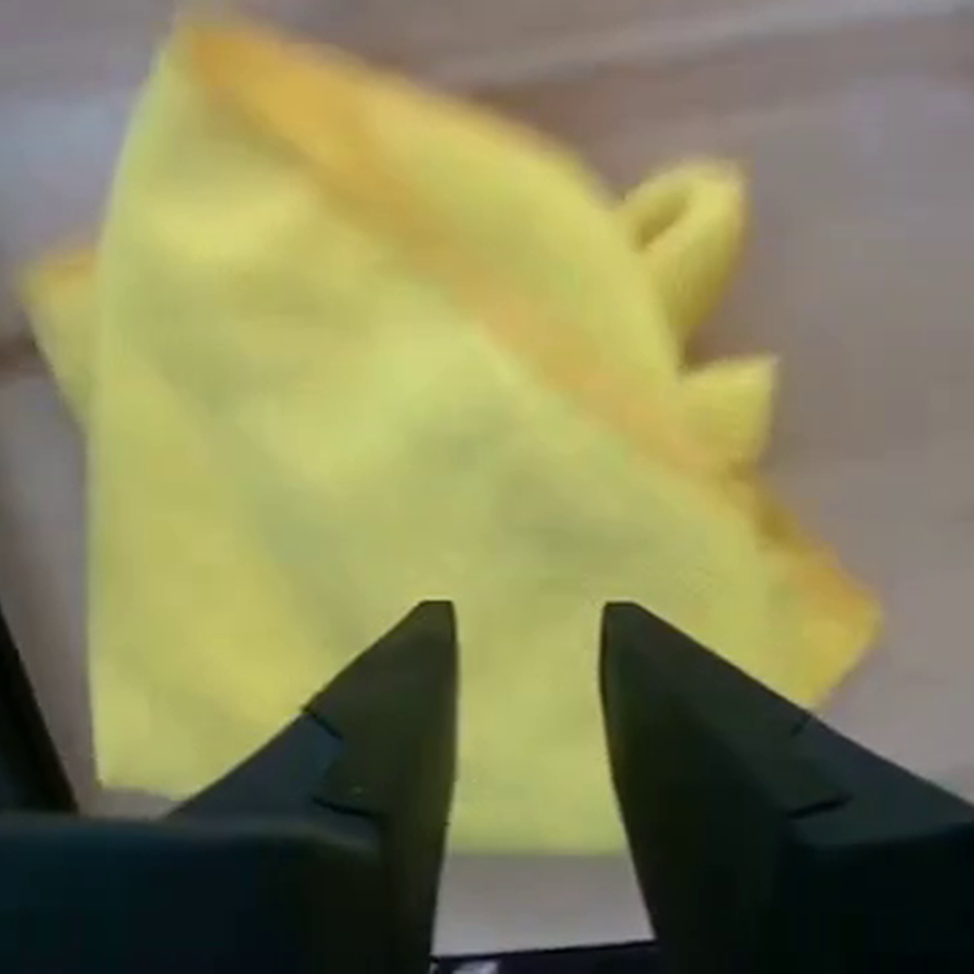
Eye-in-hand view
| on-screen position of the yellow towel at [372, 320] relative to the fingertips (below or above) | above |
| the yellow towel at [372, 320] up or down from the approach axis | up |
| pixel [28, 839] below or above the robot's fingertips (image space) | below |
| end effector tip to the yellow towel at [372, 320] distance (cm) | 8.1 |
